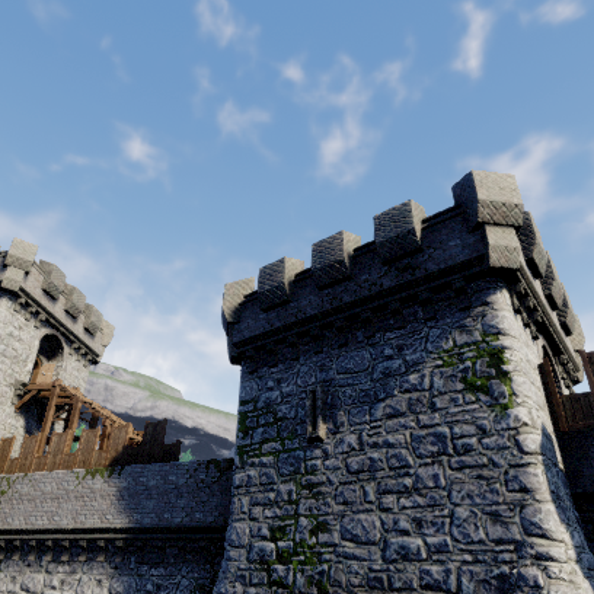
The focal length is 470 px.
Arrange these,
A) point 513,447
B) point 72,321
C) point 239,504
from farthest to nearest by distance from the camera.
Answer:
point 72,321
point 239,504
point 513,447

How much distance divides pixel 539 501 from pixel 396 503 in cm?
341

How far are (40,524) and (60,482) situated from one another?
1.93 meters

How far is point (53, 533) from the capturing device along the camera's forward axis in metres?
19.7

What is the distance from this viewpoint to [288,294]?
56.2 ft

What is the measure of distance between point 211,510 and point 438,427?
9970 millimetres

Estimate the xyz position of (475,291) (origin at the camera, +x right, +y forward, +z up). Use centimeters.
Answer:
(507, 1354, 9)

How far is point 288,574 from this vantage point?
12930 mm

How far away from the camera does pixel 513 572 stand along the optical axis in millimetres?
9848

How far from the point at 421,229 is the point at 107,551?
17.9m

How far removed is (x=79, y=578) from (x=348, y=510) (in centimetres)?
1347

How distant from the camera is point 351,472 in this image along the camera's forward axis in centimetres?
1324

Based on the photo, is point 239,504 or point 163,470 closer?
point 239,504

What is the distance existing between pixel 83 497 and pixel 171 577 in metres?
5.77

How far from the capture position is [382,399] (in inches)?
541

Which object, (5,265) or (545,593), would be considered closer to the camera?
(545,593)

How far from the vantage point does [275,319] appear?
1735 cm

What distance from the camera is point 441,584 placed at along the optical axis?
10.6 meters

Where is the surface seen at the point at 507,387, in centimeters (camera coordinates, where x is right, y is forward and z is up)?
(528, 1178, -233)

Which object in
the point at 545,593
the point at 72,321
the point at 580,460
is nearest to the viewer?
the point at 545,593

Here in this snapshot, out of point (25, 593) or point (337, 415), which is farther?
point (25, 593)

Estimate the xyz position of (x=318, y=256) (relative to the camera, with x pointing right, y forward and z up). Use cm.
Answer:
(73, 1669, 135)

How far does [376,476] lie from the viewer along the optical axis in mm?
12734
